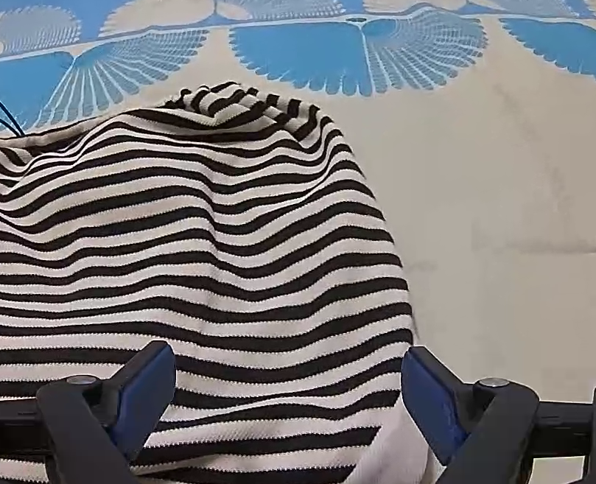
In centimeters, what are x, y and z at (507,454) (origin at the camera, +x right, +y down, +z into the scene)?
(3.0, 3.0, 7.1)

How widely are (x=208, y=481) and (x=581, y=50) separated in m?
0.54

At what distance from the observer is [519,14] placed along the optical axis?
1.857ft

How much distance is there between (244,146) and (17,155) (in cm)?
16.6

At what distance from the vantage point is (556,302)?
301 mm

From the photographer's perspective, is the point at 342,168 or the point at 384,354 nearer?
the point at 384,354

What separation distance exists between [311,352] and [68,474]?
0.20 meters

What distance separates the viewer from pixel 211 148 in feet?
1.16

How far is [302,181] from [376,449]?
169 mm

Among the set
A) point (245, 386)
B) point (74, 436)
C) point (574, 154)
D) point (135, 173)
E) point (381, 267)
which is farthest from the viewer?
point (574, 154)

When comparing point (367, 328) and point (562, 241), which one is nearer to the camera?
point (367, 328)

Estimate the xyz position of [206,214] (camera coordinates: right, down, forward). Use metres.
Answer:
(-0.052, -0.016, 0.316)

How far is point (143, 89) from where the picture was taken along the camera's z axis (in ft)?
1.57

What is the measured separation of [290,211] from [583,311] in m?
0.18

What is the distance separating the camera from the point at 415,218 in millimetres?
351

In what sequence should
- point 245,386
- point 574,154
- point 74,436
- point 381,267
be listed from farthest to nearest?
point 574,154, point 381,267, point 245,386, point 74,436

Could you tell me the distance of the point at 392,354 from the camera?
256 mm

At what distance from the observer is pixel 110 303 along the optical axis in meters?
0.28

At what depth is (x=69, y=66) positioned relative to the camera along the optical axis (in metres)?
0.52

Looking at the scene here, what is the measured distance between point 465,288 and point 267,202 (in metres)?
0.13

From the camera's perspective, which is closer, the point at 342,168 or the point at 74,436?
the point at 74,436

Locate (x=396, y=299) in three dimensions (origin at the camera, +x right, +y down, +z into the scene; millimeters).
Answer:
(49, 29, 275)

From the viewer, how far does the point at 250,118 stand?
0.36 metres
